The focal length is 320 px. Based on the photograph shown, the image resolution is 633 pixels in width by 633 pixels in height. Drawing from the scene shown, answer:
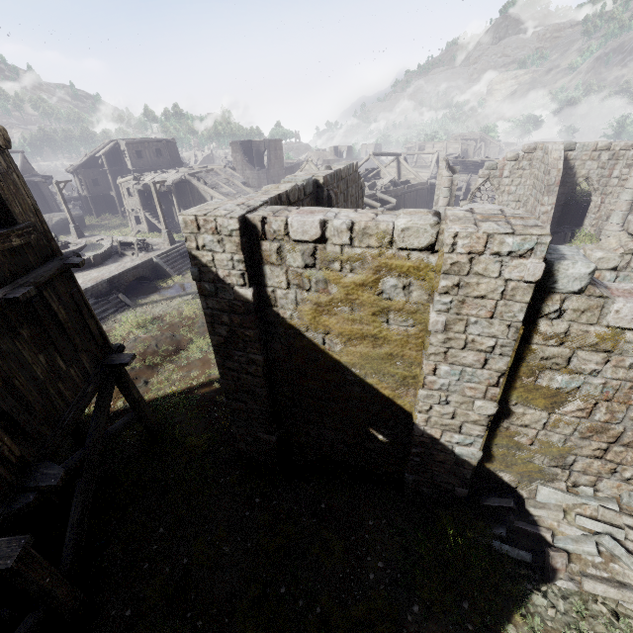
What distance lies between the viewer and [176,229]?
34094mm

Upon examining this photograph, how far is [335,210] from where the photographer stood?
579cm

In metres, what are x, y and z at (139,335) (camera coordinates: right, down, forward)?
(-9.27, 1.01, 16.62)

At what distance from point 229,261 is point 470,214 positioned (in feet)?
13.9

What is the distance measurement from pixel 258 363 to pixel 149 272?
64.0 ft

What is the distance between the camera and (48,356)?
656 centimetres

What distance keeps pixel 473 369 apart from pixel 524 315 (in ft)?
4.09

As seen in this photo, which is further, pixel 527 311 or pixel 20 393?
pixel 20 393

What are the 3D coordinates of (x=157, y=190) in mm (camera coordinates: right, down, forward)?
(-11928, -9475, 23781)

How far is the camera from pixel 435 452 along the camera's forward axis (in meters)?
6.72

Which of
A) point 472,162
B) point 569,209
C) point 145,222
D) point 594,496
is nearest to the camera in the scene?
point 594,496

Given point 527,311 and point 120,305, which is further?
point 120,305

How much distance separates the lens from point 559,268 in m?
4.53

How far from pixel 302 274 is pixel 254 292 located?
1.08 metres

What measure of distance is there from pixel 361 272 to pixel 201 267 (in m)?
3.20

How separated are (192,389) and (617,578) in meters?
13.4

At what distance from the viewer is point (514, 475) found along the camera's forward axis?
6.75 meters

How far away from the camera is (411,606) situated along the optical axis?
591cm

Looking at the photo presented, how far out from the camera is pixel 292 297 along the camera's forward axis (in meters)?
6.31

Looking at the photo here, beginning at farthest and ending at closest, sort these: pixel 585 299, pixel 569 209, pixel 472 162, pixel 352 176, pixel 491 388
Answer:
pixel 472 162
pixel 569 209
pixel 352 176
pixel 491 388
pixel 585 299

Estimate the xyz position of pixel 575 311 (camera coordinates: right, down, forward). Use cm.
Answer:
(392, -8, 479)

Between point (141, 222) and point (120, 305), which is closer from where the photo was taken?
point (120, 305)

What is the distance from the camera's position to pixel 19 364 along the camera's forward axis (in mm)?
5824
